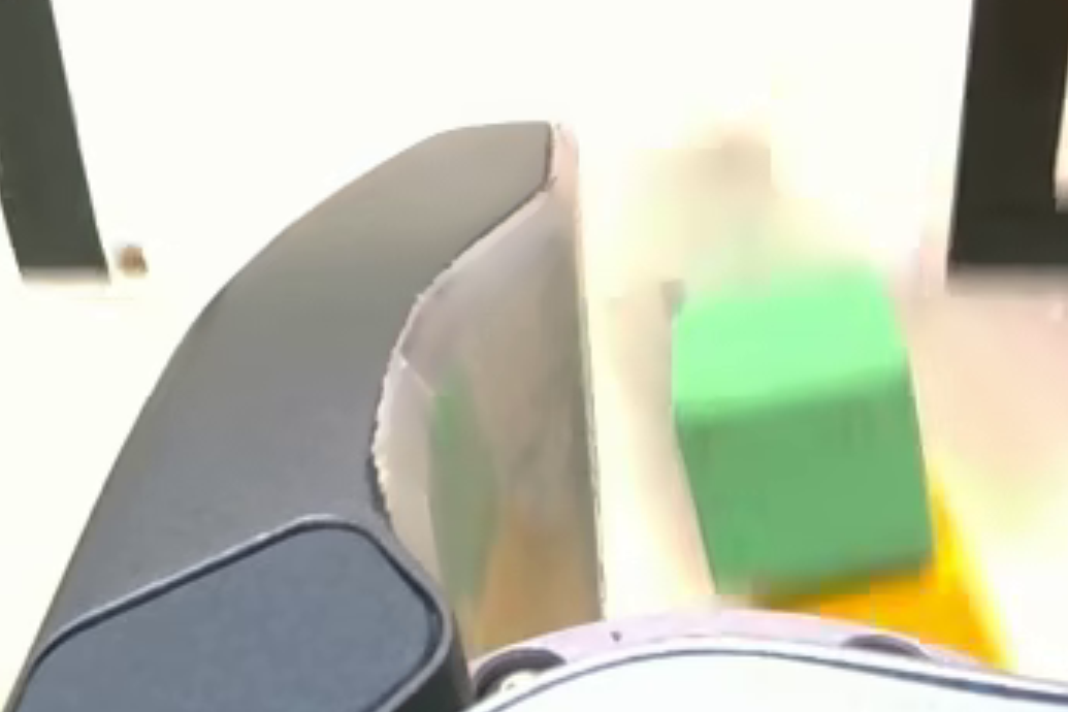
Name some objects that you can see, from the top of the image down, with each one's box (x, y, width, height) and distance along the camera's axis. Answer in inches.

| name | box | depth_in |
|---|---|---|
| green cube | [672, 269, 260, 328] | 8.0 |
| yellow block | [771, 483, 235, 183] | 8.6 |

